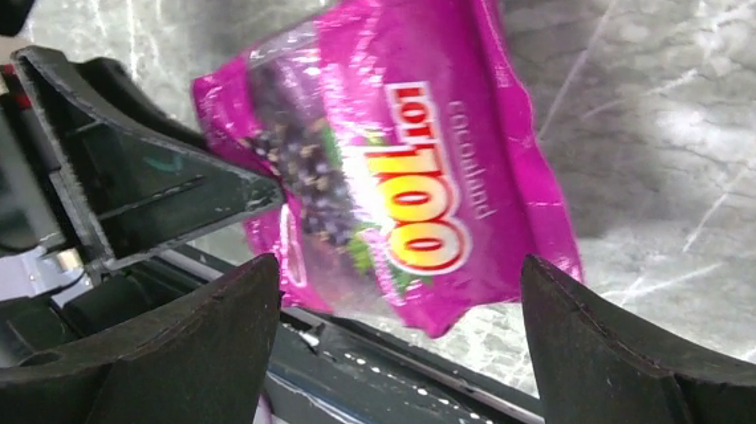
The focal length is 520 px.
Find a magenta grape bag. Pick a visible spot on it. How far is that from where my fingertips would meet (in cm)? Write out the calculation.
Where the fingertips would meet: pixel (398, 268), depth ≈ 14.9 cm
Magenta grape bag: pixel (385, 110), depth ≈ 17.5 cm
Forward = object depth - fingertip depth = 17.5 - 14.9 = 2.6 cm
Right of the fingertips ≈ -0.5 cm
Down from the fingertips ≈ -5.0 cm
Total distance = √(forward² + right² + down²) = √(2.6² + (-0.5)² + (-5.0)²) = 5.7 cm
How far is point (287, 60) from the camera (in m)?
0.20
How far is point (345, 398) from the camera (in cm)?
40.1
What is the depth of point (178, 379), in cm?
8.7
